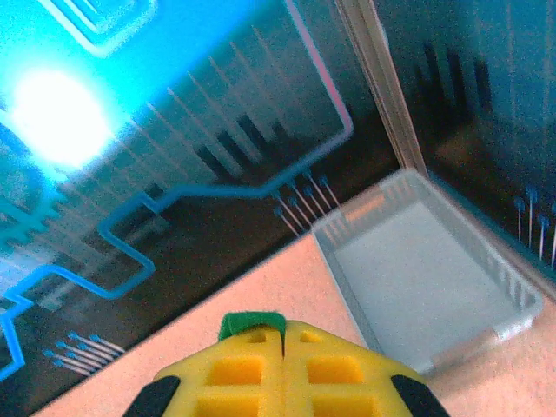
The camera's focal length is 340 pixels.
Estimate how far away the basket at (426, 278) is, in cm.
52.3
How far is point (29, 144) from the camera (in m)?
0.480
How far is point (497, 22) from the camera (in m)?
0.297
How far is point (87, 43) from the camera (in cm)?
42.9
